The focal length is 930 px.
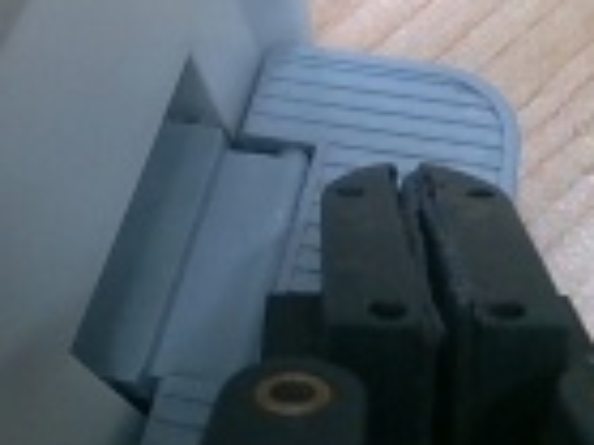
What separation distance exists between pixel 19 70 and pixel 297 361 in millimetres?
35

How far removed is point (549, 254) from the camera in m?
0.13

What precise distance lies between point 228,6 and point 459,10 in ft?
0.15

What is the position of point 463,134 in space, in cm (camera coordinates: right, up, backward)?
(2.3, 1.2, -12.8)

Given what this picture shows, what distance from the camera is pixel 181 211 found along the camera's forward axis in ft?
0.37

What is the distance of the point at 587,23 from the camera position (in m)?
0.15

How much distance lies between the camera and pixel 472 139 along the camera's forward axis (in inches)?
5.10

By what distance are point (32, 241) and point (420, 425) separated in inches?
1.61

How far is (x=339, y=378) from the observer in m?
0.07

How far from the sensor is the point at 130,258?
0.359 feet

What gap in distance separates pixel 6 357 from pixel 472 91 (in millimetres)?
78

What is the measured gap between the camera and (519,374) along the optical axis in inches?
2.98

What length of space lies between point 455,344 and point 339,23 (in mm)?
91

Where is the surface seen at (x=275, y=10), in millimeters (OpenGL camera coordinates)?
(-3, 29, -127)

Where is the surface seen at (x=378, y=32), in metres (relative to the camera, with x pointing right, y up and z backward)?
(0.014, 0.032, -0.155)

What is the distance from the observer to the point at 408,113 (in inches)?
4.93

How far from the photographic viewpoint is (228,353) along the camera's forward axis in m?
0.10
